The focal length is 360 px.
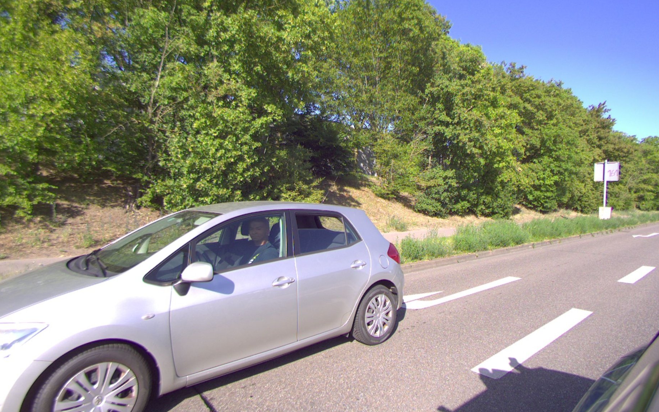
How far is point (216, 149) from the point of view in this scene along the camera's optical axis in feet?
34.0

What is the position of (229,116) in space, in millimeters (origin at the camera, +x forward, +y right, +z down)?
(9433, -2672, -2288)

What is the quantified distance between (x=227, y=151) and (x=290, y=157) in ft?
10.4

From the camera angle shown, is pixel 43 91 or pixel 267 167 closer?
pixel 43 91

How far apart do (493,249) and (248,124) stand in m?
7.95

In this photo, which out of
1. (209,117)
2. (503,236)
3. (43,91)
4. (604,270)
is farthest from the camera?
(503,236)

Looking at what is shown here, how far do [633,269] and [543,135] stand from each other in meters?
22.1

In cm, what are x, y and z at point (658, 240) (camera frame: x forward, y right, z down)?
(1523, 1388, 139)

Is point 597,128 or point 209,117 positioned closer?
point 209,117

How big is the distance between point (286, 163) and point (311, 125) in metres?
5.43

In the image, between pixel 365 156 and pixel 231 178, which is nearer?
pixel 231 178

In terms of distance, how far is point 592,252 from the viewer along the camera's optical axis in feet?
37.3

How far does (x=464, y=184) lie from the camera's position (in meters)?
21.5

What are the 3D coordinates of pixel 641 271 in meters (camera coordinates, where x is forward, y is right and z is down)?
(8.10, 7.01, 1.41)

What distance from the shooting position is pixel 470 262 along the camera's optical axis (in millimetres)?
9155

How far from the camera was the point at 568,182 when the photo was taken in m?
29.8

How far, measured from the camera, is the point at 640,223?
25561mm

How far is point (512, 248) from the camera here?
11.5m

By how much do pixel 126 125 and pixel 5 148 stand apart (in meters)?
2.92

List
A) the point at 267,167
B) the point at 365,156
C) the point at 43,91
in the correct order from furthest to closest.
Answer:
the point at 365,156, the point at 267,167, the point at 43,91

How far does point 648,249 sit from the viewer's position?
39.7 ft

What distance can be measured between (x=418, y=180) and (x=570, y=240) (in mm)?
7748

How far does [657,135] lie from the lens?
223 feet
